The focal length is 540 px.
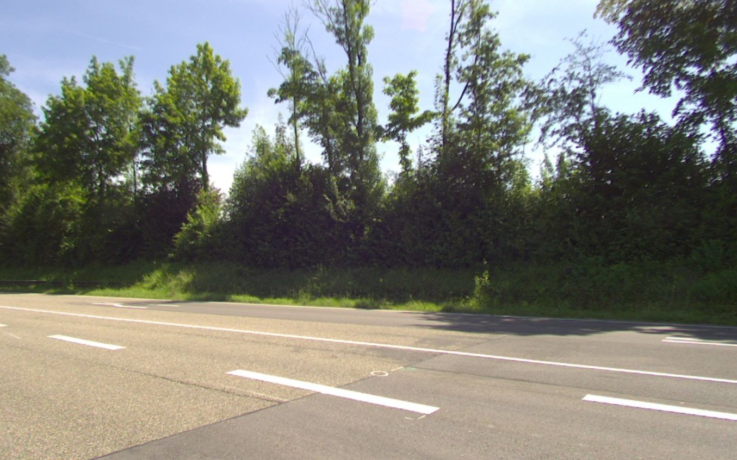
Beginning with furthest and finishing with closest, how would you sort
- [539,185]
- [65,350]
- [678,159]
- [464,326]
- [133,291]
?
[133,291], [539,185], [678,159], [464,326], [65,350]

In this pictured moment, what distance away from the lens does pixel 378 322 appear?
12855 mm

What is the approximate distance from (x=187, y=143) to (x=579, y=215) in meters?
26.8

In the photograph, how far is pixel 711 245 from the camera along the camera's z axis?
16.8m

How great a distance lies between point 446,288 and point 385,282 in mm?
2497

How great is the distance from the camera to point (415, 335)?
34.1 ft

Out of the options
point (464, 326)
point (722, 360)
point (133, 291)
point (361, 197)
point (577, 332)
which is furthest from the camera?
point (133, 291)

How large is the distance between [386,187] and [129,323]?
52.7ft

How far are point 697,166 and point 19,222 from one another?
4443 centimetres

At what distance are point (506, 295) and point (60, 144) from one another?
1205 inches

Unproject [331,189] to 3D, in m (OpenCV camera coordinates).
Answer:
(-1.73, -1.78, 24.87)

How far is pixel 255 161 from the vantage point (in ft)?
97.4

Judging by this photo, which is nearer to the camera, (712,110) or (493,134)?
(712,110)

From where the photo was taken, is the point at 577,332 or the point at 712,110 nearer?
the point at 577,332

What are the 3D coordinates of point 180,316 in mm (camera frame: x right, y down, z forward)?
(-5204, 2336, 14463)

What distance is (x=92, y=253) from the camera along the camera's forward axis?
123ft

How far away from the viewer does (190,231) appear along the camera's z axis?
3318cm

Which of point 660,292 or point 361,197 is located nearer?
point 660,292

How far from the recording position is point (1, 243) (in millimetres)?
43654

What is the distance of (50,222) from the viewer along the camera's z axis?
39090 mm

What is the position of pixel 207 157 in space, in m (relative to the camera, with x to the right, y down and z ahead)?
(-10.43, -4.60, 34.45)

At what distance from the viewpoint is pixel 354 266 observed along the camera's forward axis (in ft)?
77.7

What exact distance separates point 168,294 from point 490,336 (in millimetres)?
21291
